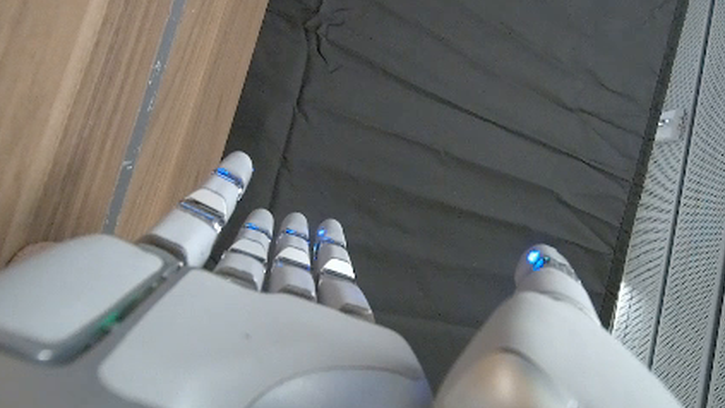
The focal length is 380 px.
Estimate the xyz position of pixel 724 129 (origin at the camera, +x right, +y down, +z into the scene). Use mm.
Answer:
(1324, -253, 1367)

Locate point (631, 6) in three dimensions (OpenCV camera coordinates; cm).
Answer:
(59.0, -40.1, 82.0)

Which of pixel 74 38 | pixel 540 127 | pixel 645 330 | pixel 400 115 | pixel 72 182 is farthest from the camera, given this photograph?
pixel 645 330

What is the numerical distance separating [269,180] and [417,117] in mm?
286

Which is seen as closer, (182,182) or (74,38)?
(74,38)

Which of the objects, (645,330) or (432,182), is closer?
(432,182)

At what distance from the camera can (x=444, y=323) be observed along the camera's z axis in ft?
2.370

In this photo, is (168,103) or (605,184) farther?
(605,184)

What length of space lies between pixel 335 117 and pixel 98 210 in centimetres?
44.8

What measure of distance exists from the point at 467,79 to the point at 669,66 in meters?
0.510

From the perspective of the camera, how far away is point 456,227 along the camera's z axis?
0.723 m

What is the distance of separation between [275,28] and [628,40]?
2.488ft

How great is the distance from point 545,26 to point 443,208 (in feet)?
1.382

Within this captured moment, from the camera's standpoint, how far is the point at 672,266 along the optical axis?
1432 mm

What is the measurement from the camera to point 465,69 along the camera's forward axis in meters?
0.727

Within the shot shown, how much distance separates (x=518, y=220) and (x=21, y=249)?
0.756 meters

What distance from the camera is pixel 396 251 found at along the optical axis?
2.247ft

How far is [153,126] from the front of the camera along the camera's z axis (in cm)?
27.0

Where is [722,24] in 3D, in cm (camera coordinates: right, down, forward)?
(139.7, -64.3, 144.7)

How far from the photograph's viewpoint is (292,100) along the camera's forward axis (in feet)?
2.008

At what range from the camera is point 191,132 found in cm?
35.3

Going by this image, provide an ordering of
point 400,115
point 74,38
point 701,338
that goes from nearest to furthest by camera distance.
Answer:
point 74,38 → point 400,115 → point 701,338

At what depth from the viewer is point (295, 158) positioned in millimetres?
617
